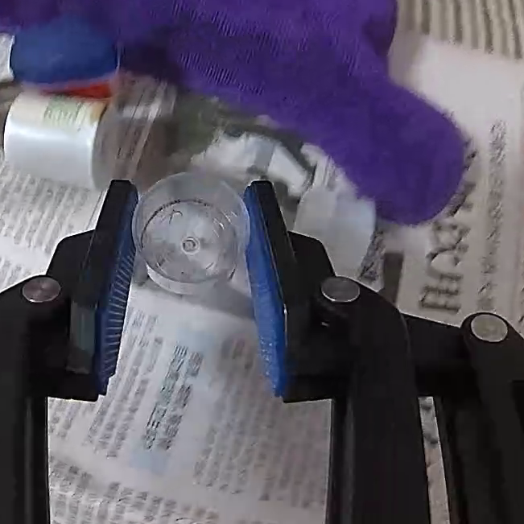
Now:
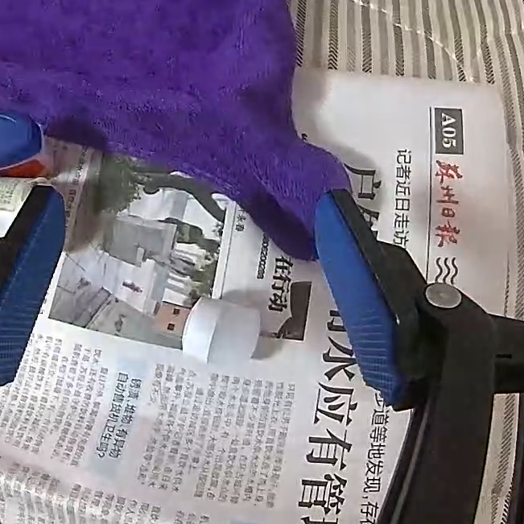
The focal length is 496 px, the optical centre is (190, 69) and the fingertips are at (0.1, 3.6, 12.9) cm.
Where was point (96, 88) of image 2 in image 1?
[191, 4]
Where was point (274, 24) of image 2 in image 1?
out of view
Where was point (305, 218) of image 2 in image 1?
[415, 170]
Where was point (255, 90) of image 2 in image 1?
[371, 28]
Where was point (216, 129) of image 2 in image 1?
[327, 65]
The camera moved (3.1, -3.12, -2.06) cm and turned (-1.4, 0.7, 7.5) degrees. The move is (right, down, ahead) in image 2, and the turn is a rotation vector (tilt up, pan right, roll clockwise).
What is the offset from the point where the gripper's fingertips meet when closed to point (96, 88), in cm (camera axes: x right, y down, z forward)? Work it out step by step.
Same point in image 1: (191, 4)
Lens distortion: small
With the camera's turn undone = (191, 4) rotated by (1.4, -0.7, -7.5) degrees = (176, -8)
Shift in y = -8 - 88 = -96 px
Pixels from centre = -8 - 69 = -77 px
Depth = (focal length × move down - pixels from centre × move ahead) / shift = (496 × (-3.12) - (-77) × (-2.06)) / (-96) = (-1547.52 - 158.62) / (-96) = -1706.14 / (-96) = 17.8 cm
Right of the camera = (x - centre x) × depth / focal length = (96 - 190) × 17.8 / 496 = -3.4 cm
Down from the camera = (y - centre y) × depth / focal length = (88 - 69) × 17.8 / 496 = 0.7 cm
From the fingertips = (right, down, depth) - fingertips = (-3.4, 0.7, 17.8) - (0.1, 3.6, 12.9) = (-3.5, -2.9, 4.9) cm
Would closing now pinch that exact spot? no
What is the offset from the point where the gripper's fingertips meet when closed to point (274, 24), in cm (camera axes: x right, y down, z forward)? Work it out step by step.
Same point in image 1: out of view, so can't triangulate
Estimated depth ≈ 19.0 cm
Right of the camera = (x - centre x) × depth / focal length = (274 - 190) × 19.0 / 496 = 3.2 cm
Down from the camera = (y - centre y) × depth / focal length = (24 - 69) × 19.0 / 496 = -1.7 cm
From the fingertips = (right, down, depth) - fingertips = (3.2, -1.7, 19.0) - (0.1, 3.6, 12.9) = (3.1, -5.3, 6.1) cm
Would closing now pinch that exact spot? no
